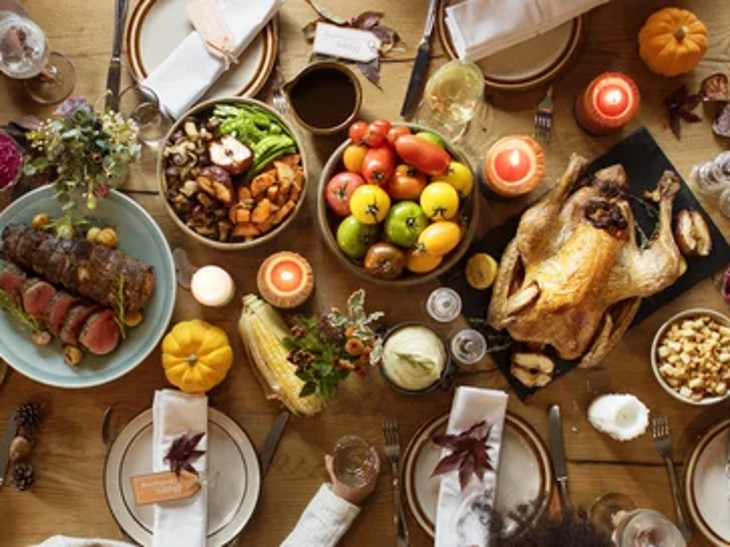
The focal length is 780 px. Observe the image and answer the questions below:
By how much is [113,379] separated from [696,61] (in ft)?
6.22

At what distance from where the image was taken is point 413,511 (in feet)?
7.31

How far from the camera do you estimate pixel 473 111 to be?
2.26 meters

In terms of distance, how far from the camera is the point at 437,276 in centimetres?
221

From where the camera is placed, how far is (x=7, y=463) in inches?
85.9

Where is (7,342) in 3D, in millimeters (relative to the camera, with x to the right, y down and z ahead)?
(-999, 194, 2126)

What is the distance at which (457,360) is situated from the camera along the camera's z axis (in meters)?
2.23

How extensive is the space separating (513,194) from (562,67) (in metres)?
0.45

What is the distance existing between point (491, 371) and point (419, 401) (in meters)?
0.23

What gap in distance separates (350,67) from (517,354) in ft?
3.20

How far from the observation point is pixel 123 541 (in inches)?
85.8

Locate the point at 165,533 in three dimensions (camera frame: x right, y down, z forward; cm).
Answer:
(-55, 72, 214)

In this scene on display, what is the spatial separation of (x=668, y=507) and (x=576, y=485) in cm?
27

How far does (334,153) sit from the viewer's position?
2124 mm

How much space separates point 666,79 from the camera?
240 centimetres

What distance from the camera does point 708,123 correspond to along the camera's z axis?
2.40 m

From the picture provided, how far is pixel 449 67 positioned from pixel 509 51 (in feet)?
0.73

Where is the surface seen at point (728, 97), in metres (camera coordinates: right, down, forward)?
(1.07, -0.52, 2.40)
